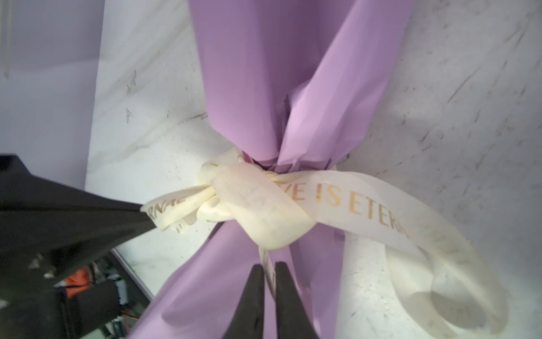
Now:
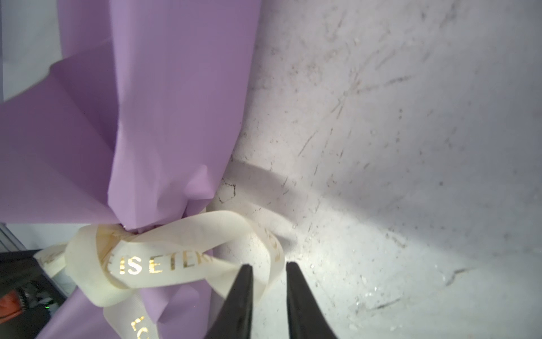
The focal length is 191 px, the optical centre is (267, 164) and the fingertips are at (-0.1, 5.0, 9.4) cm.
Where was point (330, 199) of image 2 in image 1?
[502, 150]
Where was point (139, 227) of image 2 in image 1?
[298, 162]
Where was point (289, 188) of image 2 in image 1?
[432, 142]
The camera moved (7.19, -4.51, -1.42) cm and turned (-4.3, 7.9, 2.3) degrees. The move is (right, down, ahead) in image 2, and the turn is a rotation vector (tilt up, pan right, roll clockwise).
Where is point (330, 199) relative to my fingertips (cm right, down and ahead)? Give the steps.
Match in image 1: (502, 150)
Lens distortion: small
With the camera's turn undone = (502, 150) rotated by (4.3, -7.9, -2.3) degrees = (446, 131)
Parallax in x = 446 - 330 = 116 px
Pixels from centre = 446 - 267 = 179 px
Depth = (focal length × move right - pixels from centre × move ahead) / parallax = (191 × 7.19 - 179 × (-1.42)) / 116 = (1373.29 - (-254.18)) / 116 = 1627.47 / 116 = 14.0 cm
Right of the camera ≈ 4.6 cm
Down from the camera ≈ 2.4 cm
From the fingertips = (right, down, depth) - fingertips = (4.6, 2.4, 14.0) - (-0.1, 5.0, 9.4) = (4.7, -2.6, 4.6) cm
Is that point where the fingertips would close? no
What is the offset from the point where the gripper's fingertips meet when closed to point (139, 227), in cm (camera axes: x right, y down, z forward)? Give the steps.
Match in image 1: (298, 162)
Lens distortion: small
With the camera's turn undone = (298, 162) rotated by (4.3, -7.9, -2.3) degrees = (271, 147)
Parallax in x = 271 - 139 = 132 px
Pixels from centre = 271 - 267 = 4 px
Depth = (focal length × move right - pixels from centre × move ahead) / parallax = (191 × 7.19 - 4 × (-1.42)) / 132 = (1373.29 - (-5.68)) / 132 = 1378.97 / 132 = 10.4 cm
Right of the camera ≈ -7.0 cm
Down from the camera ≈ 3.3 cm
From the fingertips = (right, down, depth) - fingertips = (-7.0, 3.3, 10.4) - (-0.1, 5.0, 9.4) = (-6.9, -1.7, 1.0) cm
Is that point where the fingertips would close? no
